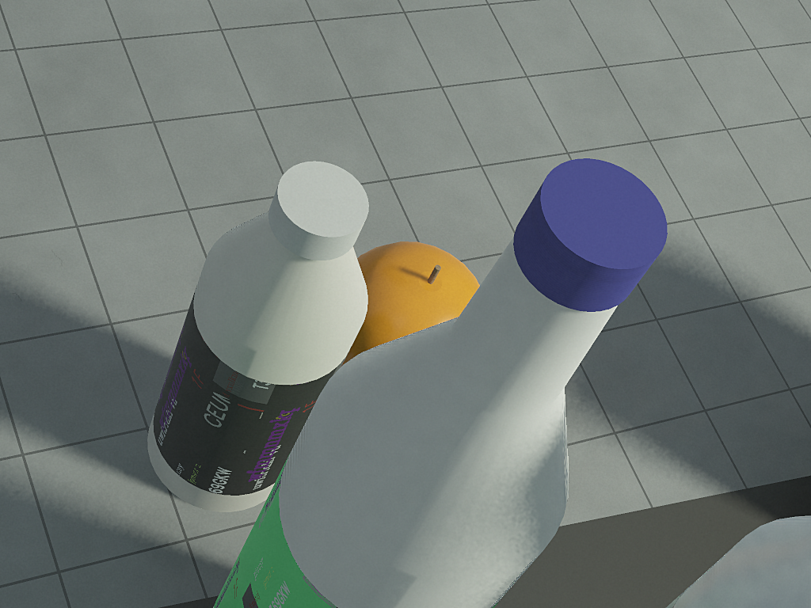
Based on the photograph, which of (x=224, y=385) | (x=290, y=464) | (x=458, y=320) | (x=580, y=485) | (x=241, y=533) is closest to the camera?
(x=458, y=320)

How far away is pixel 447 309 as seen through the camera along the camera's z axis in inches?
24.24

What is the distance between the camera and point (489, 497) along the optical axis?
0.392 metres

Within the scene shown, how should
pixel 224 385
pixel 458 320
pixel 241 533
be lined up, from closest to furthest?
1. pixel 458 320
2. pixel 224 385
3. pixel 241 533

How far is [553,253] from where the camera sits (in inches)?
13.08

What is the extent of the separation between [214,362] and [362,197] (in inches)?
3.26

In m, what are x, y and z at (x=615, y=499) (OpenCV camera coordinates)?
(0.091, 0.084, 0.665)

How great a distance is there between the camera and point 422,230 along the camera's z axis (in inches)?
28.18

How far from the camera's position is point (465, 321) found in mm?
372

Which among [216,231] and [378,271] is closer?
[378,271]

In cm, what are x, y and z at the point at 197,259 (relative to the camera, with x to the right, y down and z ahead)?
(-9.0, -1.9, 66.9)

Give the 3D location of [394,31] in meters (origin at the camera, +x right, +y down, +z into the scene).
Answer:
(-0.005, -0.139, 0.783)

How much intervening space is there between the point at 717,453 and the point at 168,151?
28.3 centimetres

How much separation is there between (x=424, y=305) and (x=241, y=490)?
102mm

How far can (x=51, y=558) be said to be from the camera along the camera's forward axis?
575mm

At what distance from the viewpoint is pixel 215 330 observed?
0.518 meters

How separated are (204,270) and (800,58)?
0.468m

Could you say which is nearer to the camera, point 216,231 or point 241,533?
point 241,533

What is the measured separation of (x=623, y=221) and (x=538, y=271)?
0.071 feet

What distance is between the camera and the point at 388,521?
1.309ft

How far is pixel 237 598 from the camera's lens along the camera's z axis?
1.605ft

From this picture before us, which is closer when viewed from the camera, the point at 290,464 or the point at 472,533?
the point at 472,533

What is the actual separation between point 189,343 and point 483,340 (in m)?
0.200
